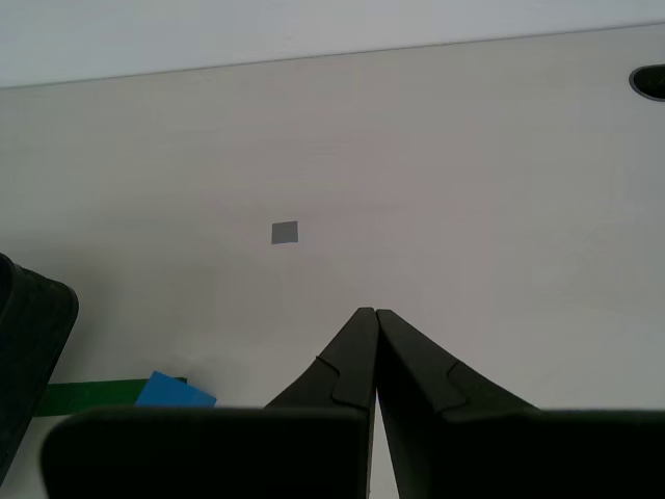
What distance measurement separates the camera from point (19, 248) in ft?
1.331

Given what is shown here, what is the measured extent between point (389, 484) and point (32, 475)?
268mm

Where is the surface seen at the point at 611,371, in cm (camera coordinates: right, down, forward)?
(20.5, 9.1, 30.1)

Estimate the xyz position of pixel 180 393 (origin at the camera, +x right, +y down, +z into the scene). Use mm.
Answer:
(-115, 102, 286)

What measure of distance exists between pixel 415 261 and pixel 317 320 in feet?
0.335

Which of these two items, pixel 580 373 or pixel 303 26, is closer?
pixel 580 373

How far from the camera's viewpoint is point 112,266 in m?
0.388

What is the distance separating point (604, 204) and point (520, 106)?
14.4cm

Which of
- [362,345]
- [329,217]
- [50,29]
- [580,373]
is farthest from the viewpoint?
[50,29]

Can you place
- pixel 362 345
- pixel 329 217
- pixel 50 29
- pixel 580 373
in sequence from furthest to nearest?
pixel 50 29 → pixel 329 217 → pixel 580 373 → pixel 362 345

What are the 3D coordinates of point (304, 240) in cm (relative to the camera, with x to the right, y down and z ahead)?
(-3.4, -1.1, 38.4)

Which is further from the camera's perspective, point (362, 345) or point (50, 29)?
point (50, 29)

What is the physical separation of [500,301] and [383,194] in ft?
0.489

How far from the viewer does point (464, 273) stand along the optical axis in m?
0.352

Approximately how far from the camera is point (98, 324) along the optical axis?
359 millimetres

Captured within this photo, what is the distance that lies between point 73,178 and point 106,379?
0.247 meters

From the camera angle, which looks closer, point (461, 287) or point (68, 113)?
point (461, 287)

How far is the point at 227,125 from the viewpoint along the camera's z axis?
0.471m

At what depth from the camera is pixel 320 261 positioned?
37.1cm

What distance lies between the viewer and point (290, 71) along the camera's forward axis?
0.510m

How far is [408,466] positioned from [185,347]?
310 millimetres

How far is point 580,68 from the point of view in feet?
1.526

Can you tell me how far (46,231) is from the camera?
0.415 m
